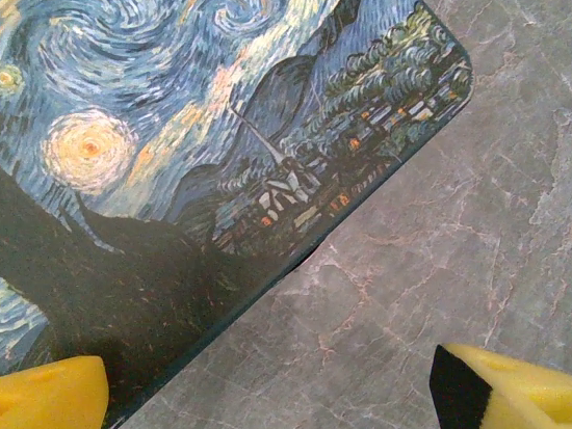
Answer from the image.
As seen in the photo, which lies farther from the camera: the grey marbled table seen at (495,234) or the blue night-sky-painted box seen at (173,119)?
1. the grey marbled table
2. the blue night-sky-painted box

1

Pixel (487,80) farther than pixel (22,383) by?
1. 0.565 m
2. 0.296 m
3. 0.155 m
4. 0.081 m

3

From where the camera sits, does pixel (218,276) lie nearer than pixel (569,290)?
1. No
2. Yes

2

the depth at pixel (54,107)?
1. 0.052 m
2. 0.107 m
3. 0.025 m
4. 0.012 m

2

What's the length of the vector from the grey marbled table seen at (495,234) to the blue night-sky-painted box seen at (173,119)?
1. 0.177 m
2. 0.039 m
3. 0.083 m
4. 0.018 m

1

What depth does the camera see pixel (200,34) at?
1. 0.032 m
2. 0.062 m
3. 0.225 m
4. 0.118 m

4

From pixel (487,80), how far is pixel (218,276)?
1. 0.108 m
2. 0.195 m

2

